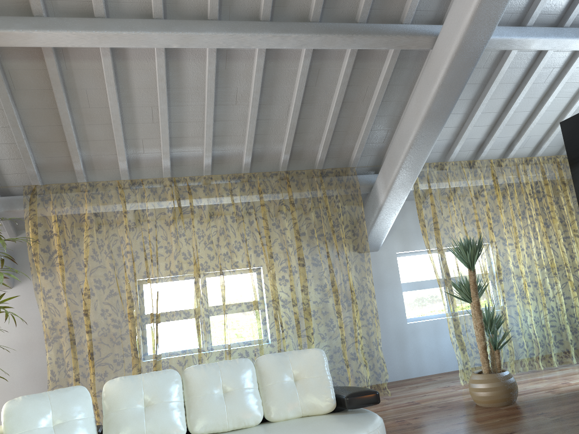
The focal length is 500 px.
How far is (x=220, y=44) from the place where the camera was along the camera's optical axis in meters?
3.99

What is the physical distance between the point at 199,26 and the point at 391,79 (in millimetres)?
2041

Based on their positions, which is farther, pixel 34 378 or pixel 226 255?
pixel 226 255

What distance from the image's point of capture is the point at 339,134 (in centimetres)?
550

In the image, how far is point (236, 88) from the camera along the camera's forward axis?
4693 millimetres

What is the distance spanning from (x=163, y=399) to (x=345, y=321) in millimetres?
7782

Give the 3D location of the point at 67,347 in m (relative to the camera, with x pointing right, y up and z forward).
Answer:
(-4.60, -2.69, 10.36)

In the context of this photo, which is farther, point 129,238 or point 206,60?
point 129,238

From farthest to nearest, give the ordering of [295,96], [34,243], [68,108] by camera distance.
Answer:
[34,243] → [295,96] → [68,108]

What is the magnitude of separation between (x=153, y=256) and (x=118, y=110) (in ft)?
22.2

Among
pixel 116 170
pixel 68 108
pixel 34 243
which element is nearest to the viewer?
pixel 68 108

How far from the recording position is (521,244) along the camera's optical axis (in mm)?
12349

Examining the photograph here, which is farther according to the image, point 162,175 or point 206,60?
point 162,175

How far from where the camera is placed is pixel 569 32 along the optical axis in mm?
4808

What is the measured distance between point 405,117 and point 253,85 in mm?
1555

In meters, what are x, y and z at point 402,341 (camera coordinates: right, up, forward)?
(1.45, -1.59, 6.43)

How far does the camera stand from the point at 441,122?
4.83 metres

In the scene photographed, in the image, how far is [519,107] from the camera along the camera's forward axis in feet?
18.9

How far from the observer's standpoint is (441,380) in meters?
5.99

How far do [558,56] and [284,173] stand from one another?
6846 millimetres

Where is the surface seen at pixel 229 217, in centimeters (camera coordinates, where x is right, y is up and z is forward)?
(-136, -1, 1132)

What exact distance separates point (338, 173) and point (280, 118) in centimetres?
661

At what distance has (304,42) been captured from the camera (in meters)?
4.14
